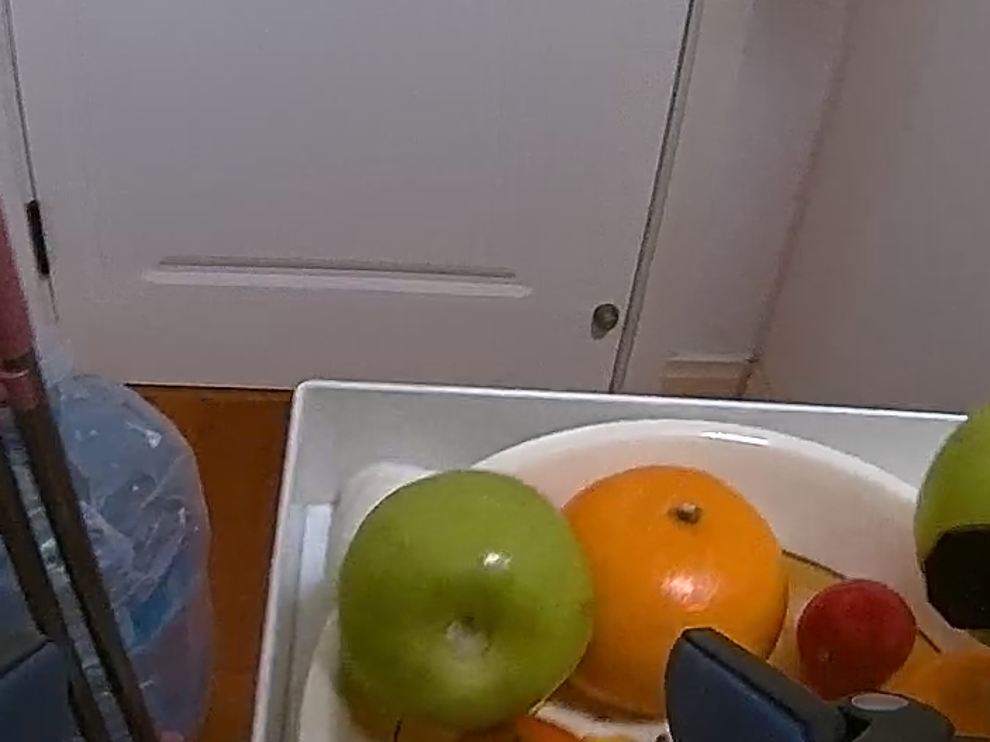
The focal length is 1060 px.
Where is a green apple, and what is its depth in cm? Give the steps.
Location: (462, 579)
Edge pixels: (465, 470), (465, 730)
Apparent size = 730 - 470 = 260 px
Real size: about 5.0 cm
Distance from the camera = focal length * real size / apparent size = 1060 * 5.0 / 260 = 20.4 cm
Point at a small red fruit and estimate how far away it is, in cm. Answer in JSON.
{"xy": [854, 637], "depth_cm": 22.6}
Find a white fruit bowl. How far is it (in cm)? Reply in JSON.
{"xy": [845, 516], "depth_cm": 27.1}
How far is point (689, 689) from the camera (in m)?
0.132
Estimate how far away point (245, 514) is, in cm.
131.2
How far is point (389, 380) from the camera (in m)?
1.451
